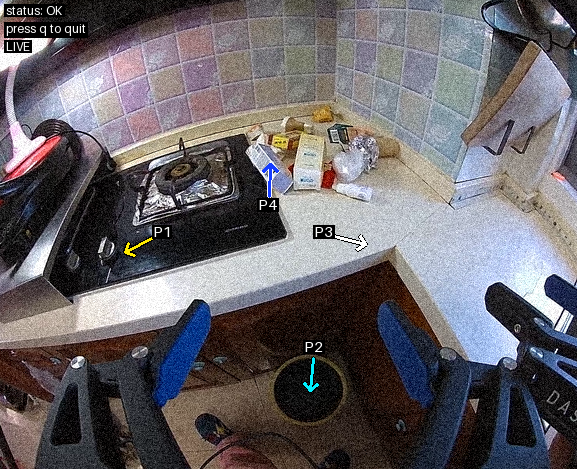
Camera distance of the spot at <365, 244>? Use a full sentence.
Seen from the camera, the spot at <365, 244> lies at a depth of 34.5 cm.
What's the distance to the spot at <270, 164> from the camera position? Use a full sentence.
The distance from the camera to the spot at <270, 164> is 41.8 cm.
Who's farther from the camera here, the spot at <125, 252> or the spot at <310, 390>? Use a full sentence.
Between the spot at <310, 390> and the spot at <125, 252>, the one that lies farther from the camera is the spot at <310, 390>.
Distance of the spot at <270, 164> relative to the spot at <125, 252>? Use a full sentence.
A straight line from the spot at <125, 252> to the spot at <270, 164> would be 30.0 cm long.
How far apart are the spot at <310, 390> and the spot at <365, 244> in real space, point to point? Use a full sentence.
Going straight from the spot at <310, 390> to the spot at <365, 244> covers 71.0 cm.
